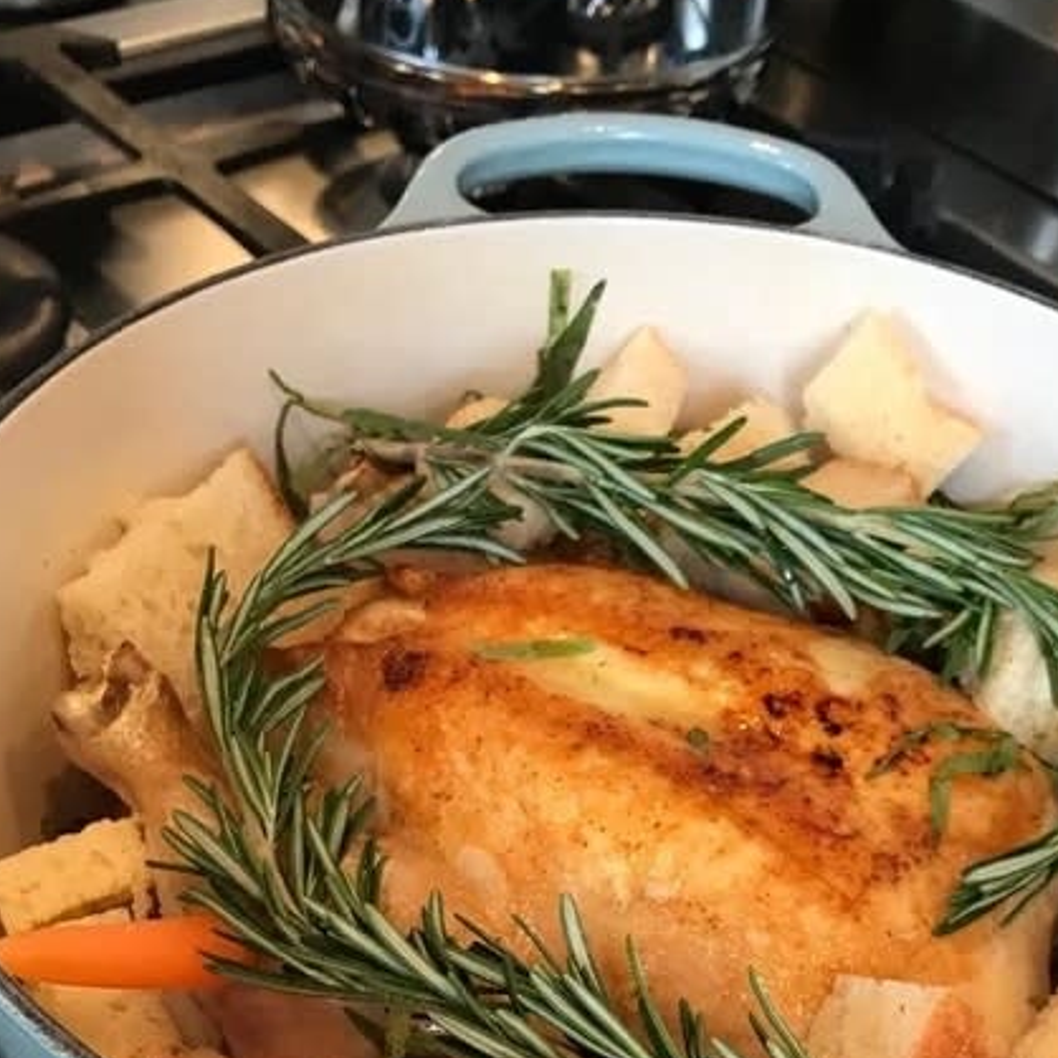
The camera depth at the baby carrot at (120, 952) is 22.6 inches.
